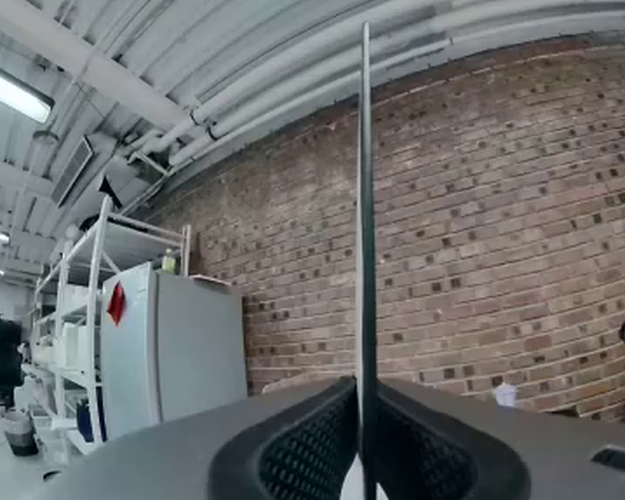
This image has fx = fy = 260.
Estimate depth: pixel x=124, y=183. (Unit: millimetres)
Around 2088 mm.
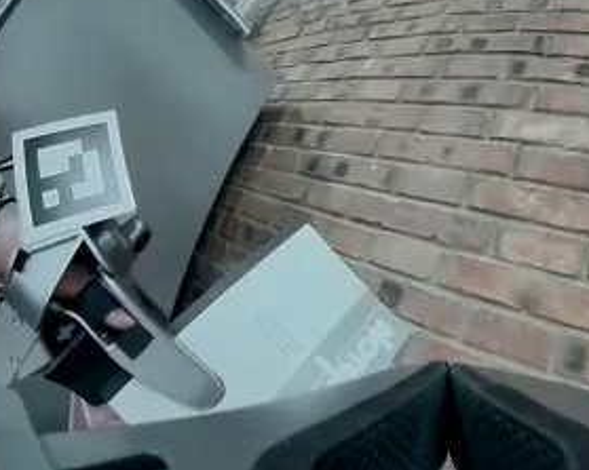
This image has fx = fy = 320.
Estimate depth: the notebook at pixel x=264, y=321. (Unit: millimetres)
Around 239 mm.
